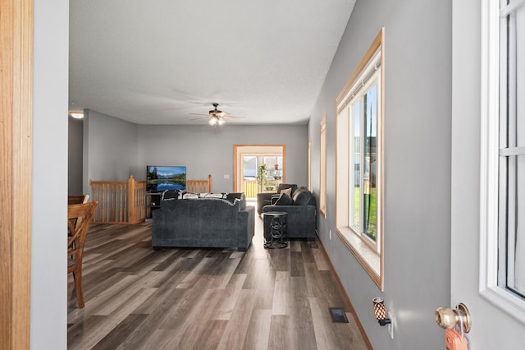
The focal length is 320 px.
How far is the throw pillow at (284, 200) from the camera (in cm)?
599.0
